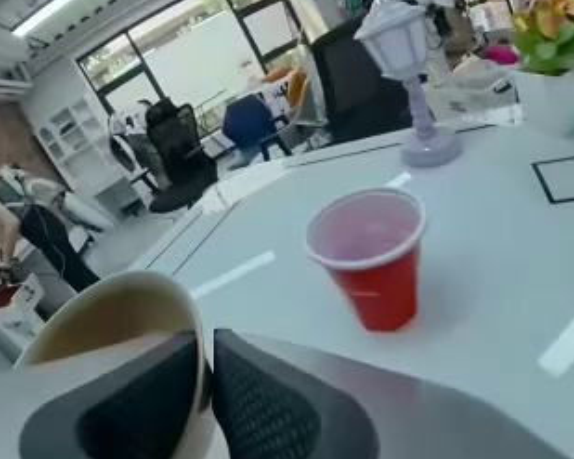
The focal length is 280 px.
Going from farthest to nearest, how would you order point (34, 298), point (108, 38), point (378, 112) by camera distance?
point (108, 38), point (34, 298), point (378, 112)

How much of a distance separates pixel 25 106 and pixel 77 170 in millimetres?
1330

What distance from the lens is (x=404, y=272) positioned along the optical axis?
0.512 ft

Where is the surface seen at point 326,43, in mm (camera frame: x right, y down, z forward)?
(163, -615, 853)

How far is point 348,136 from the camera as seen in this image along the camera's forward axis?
1.147m

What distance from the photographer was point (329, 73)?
0.942 meters

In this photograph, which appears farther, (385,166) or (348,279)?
(385,166)

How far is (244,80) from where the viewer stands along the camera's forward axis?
4.010 m

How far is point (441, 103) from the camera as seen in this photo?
202.3 cm

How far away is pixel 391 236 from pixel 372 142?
29.7 centimetres

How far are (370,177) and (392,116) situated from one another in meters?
0.861

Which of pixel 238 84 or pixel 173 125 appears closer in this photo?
pixel 173 125

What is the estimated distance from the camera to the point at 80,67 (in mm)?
2936

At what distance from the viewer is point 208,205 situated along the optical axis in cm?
51.7

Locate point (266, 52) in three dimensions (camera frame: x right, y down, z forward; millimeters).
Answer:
(-197, -2848, 4067)

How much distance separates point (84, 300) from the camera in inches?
4.55

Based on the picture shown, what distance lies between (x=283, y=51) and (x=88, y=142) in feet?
11.351
